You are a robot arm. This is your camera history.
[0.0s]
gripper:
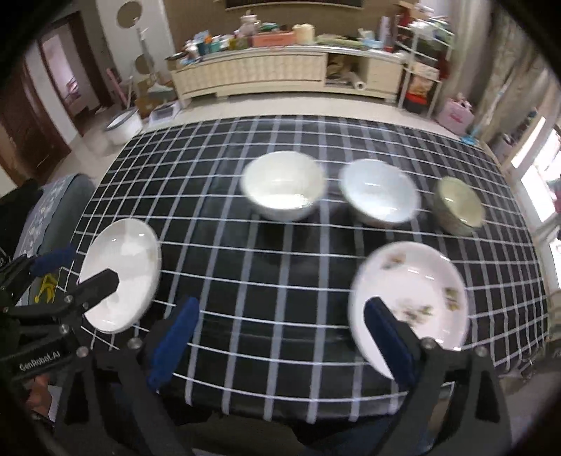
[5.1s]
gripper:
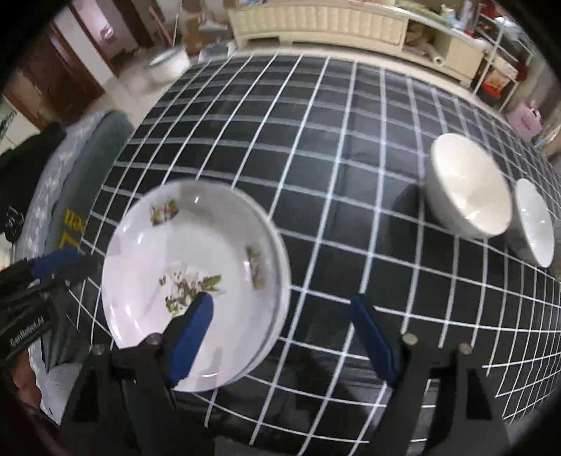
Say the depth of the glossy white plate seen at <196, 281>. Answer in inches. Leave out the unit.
6.9
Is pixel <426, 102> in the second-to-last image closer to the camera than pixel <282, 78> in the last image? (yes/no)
No
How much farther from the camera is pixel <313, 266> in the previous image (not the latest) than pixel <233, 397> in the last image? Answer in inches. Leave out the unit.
4.7
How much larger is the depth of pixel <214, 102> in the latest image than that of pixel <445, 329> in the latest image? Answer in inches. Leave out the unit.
4.9
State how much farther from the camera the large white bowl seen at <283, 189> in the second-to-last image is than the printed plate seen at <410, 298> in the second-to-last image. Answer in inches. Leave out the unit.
3.6
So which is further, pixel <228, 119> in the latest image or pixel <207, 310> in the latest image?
pixel <228, 119> in the latest image
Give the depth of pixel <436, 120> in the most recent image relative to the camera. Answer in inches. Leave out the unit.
8.9
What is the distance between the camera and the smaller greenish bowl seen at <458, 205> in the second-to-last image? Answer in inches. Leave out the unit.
11.5
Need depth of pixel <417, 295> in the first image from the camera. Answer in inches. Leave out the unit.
9.5
